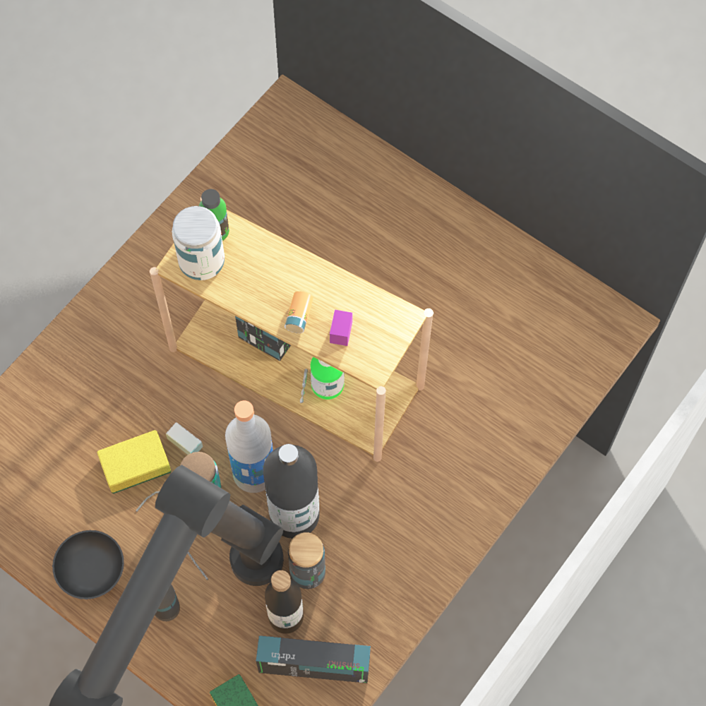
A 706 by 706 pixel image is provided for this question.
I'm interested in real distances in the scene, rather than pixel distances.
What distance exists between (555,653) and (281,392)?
0.974m

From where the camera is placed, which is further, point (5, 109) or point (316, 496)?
point (5, 109)

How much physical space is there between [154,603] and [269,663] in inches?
18.19

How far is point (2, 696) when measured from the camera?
10.722ft

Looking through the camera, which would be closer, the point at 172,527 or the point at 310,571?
the point at 172,527

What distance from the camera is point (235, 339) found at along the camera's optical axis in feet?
9.245

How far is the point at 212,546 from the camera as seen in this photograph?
2665mm

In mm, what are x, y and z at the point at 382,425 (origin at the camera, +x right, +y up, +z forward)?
(49, -122, 2572)

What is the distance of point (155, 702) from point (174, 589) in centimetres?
81.4

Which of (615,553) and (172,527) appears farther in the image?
(615,553)

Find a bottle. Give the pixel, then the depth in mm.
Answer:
[248, 447], 2521 mm

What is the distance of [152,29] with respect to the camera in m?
3.976

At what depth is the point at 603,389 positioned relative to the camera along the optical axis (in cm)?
278.9

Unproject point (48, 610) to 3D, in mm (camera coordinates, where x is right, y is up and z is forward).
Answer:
(-668, -564, 3345)

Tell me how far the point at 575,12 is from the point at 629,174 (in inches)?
62.53

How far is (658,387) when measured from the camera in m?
3.568

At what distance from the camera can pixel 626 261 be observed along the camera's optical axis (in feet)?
9.060

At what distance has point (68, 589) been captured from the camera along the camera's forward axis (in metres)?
2.613
